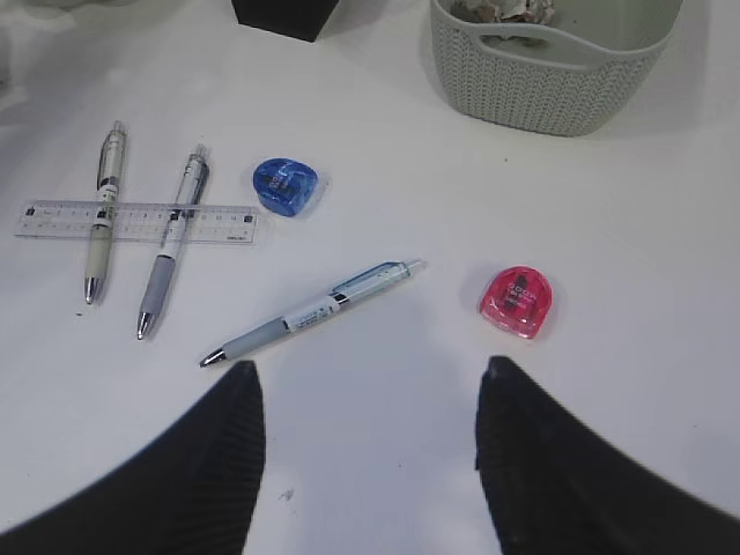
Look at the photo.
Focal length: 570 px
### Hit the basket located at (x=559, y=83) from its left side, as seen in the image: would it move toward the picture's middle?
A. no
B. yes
A

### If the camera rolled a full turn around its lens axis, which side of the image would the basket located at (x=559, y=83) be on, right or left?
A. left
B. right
B

